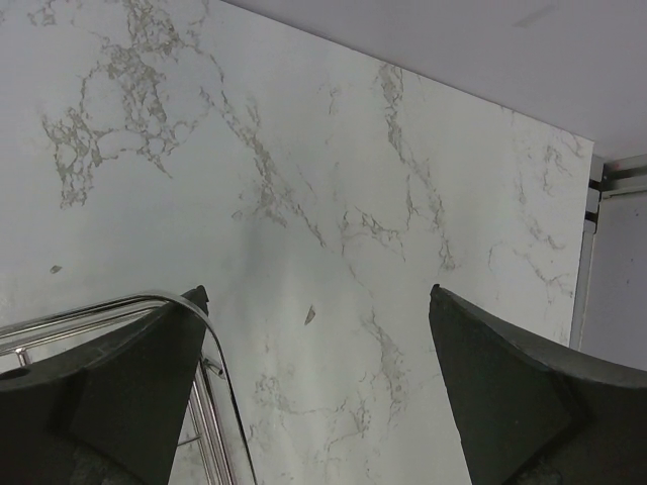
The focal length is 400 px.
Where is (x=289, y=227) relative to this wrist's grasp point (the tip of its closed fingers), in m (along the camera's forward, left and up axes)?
(0.096, 0.018, 0.030)

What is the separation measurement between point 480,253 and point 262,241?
162 millimetres

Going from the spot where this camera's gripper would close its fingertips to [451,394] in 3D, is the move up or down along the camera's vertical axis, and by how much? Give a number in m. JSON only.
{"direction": "down", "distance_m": 0.028}

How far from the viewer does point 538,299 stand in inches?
12.12

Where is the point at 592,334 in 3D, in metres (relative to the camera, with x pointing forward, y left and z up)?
(0.374, -0.260, -0.088)

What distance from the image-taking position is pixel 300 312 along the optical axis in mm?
246

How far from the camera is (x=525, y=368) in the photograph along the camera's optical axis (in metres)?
0.080

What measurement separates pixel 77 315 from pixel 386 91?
0.232 meters

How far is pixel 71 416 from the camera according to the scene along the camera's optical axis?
7.0 centimetres

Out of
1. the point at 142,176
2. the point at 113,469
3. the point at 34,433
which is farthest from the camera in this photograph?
the point at 142,176

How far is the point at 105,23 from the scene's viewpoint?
0.702 feet

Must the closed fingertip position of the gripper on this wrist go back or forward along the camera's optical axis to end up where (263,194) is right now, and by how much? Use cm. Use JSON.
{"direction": "forward", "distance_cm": 9.1}

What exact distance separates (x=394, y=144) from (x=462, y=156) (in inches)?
2.20

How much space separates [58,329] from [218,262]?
0.089 m

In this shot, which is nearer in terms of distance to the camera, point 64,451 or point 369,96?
point 64,451

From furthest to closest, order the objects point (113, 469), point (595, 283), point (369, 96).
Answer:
point (595, 283)
point (369, 96)
point (113, 469)

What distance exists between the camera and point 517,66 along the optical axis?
0.821 feet

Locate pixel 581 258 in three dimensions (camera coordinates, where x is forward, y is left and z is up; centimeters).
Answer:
(35.9, -23.9, -1.4)

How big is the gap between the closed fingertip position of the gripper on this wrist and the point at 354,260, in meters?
0.112

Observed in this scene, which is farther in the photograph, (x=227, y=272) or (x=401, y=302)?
(x=401, y=302)

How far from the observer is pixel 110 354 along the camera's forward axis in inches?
3.41

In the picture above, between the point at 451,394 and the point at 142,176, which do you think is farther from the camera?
the point at 142,176

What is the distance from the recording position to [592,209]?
356 mm

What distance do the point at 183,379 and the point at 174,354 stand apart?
0.042 feet

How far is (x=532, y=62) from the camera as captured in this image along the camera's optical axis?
24.3 cm

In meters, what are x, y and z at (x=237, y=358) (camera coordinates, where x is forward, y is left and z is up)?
(0.233, 0.050, -0.068)

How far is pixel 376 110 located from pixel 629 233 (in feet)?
0.894
